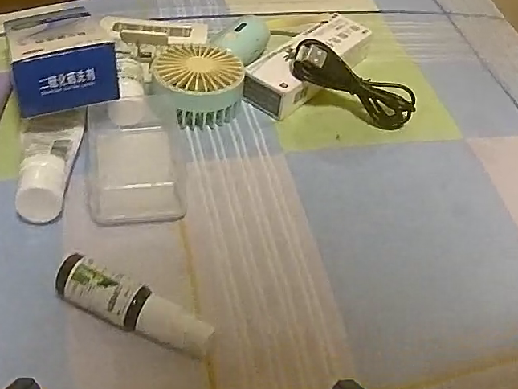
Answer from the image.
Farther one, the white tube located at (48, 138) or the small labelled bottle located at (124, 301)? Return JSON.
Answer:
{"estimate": "white tube"}
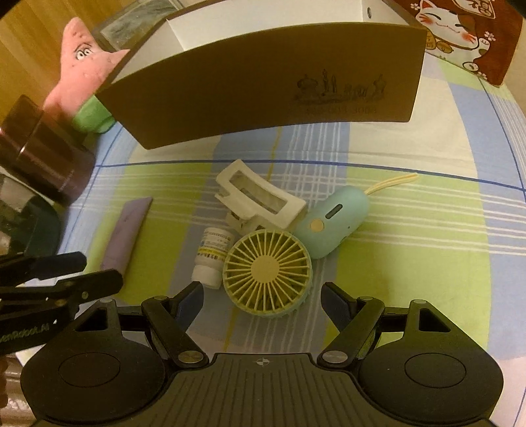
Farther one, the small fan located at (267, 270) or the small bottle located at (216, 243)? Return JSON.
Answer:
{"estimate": "small bottle"}
